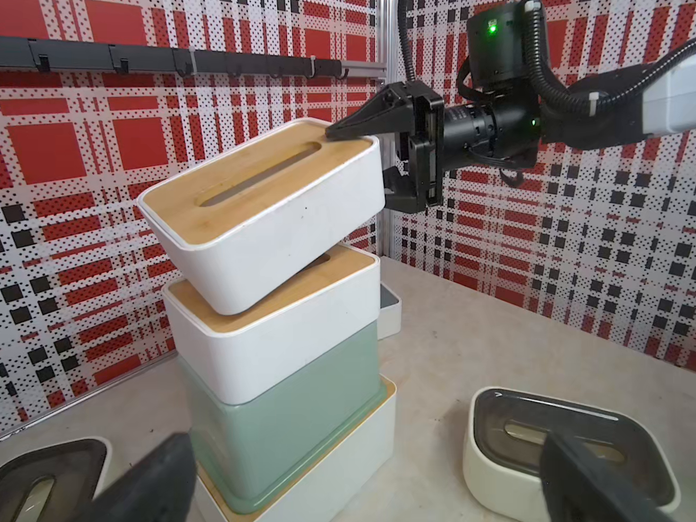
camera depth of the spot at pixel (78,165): 52.6cm
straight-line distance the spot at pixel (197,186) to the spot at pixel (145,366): 48.0cm
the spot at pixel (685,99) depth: 24.7cm
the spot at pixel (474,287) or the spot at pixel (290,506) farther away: the spot at pixel (474,287)
